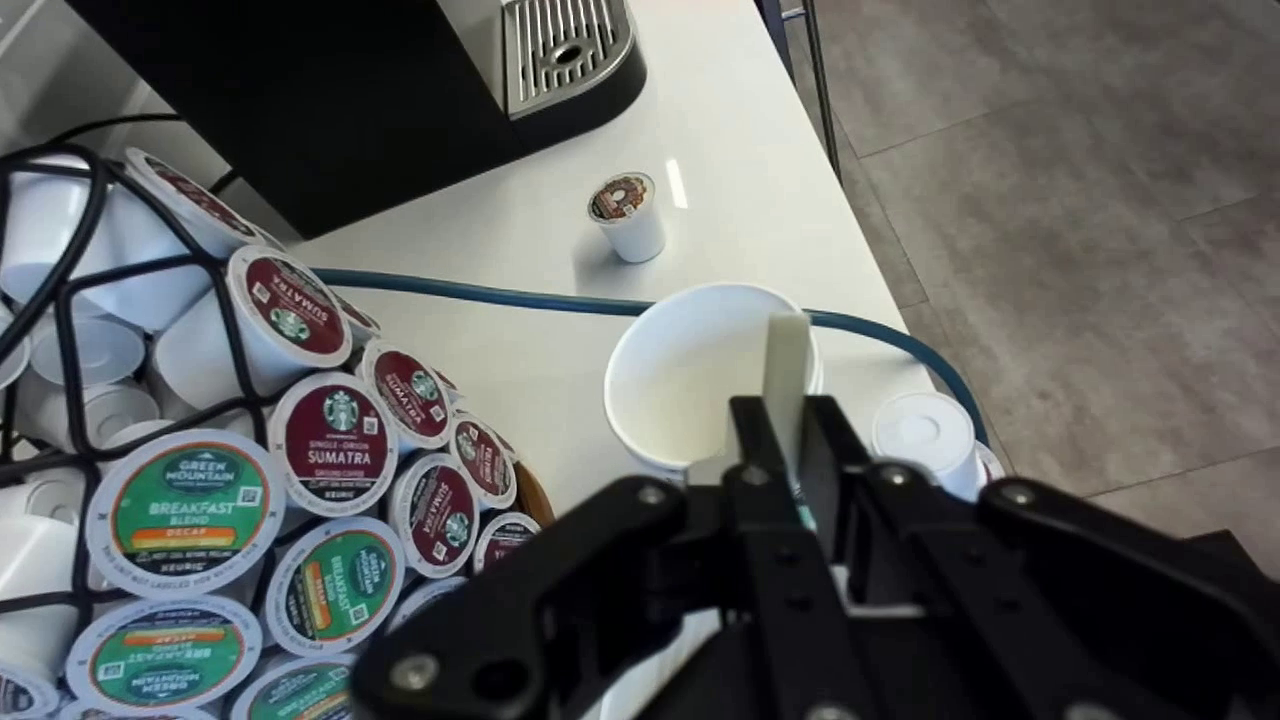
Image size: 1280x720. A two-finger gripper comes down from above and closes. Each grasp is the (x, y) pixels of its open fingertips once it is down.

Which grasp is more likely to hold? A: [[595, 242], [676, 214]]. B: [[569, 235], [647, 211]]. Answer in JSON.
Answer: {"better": "A", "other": "finger_hits_object"}

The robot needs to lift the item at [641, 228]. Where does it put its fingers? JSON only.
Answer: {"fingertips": [[591, 250], [679, 205]]}

